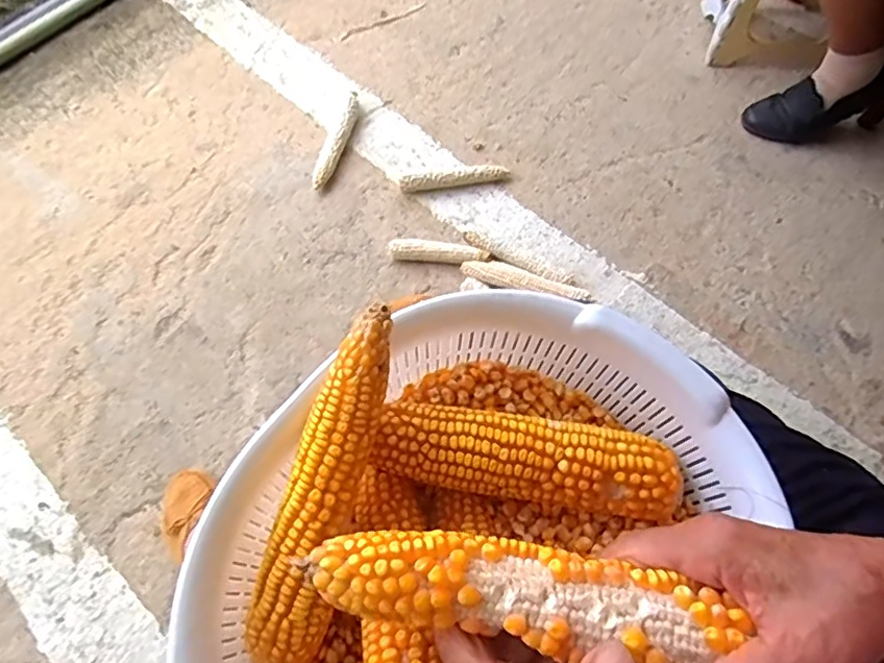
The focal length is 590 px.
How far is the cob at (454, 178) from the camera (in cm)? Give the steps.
Edges: (398, 184), (509, 171)
Physical size ~ 19.4 cm
Size in pixels = sqrt((509 - 398)**2 + (184 - 171)**2) = 112 px
Distance = focal length * physical size / size in pixels = 590 * 19.4 / 112 = 102.2 cm
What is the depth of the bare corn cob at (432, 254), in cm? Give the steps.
Edges: (387, 248), (489, 255)
Physical size ~ 16.6 cm
Size in pixels = sqrt((489 - 387)**2 + (255 - 248)**2) = 102 px
Distance = focal length * physical size / size in pixels = 590 * 16.6 / 102 = 96.0 cm
